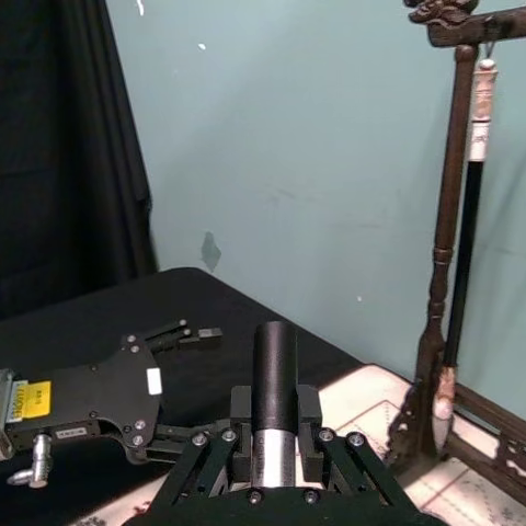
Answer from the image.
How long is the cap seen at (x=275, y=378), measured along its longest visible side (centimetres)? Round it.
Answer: approximately 4cm
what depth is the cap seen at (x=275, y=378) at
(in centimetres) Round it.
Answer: approximately 16cm
